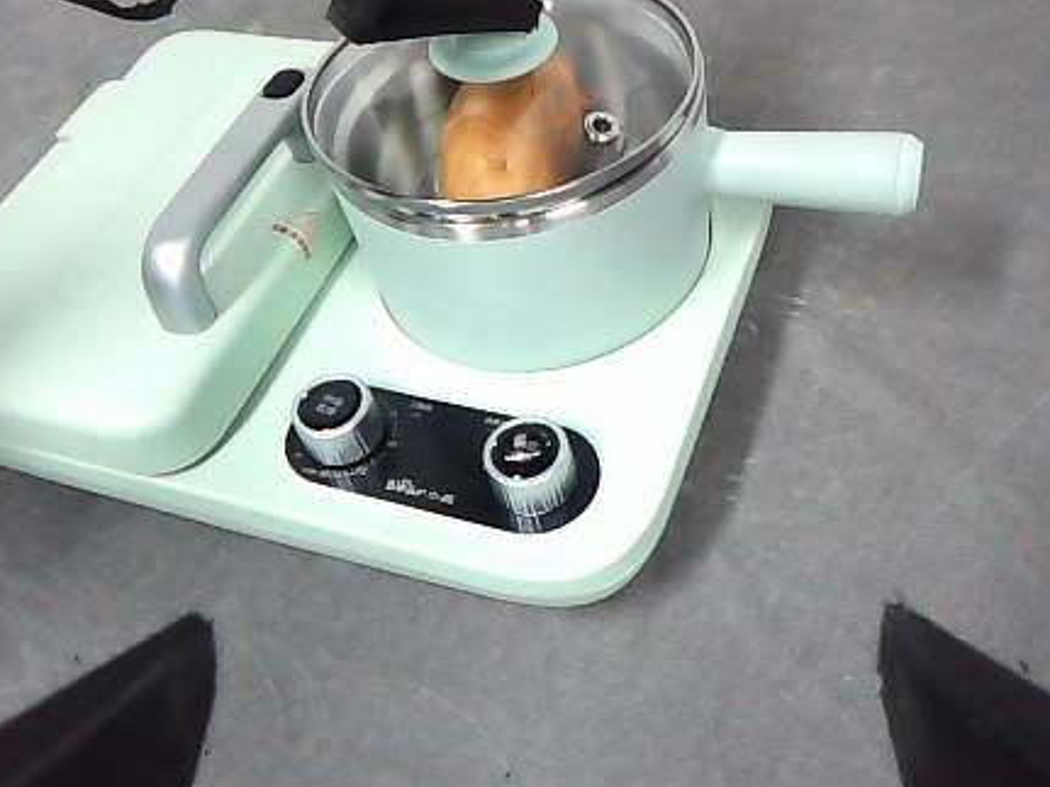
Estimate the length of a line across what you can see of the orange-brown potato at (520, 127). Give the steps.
Actual size ≈ 5.8 cm
Endpoints: (442, 143), (580, 116)
Apparent size = √((580 - 442)² + (143 - 116)²) = 141 px
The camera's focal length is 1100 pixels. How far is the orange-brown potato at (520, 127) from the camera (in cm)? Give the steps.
Depth = focal length × actual size / apparent size = 1100 × 5.8 / 141 = 45.2 cm
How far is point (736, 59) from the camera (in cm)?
64.7
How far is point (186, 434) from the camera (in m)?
0.441
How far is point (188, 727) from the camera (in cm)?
11.4
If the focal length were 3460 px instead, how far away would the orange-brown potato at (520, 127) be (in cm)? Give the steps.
Depth = focal length × actual size / apparent size = 3460 × 5.8 / 141 = 142.3 cm
